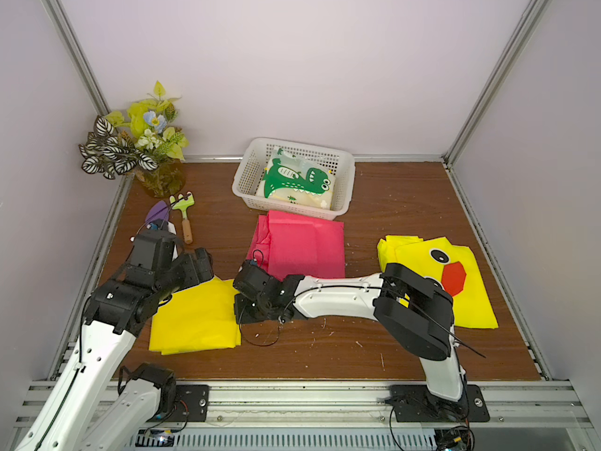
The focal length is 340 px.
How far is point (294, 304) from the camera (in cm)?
62.4
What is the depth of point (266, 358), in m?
0.816
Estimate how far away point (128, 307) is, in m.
0.484
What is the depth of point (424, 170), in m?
1.230
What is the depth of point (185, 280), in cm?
66.2
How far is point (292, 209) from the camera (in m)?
1.016
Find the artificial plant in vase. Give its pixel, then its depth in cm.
(145, 140), 96.7 cm
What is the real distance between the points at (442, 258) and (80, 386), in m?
0.903
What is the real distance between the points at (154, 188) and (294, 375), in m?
0.698
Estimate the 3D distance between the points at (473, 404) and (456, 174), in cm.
77.2
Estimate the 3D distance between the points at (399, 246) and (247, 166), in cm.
52.3
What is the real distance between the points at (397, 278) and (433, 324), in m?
0.079
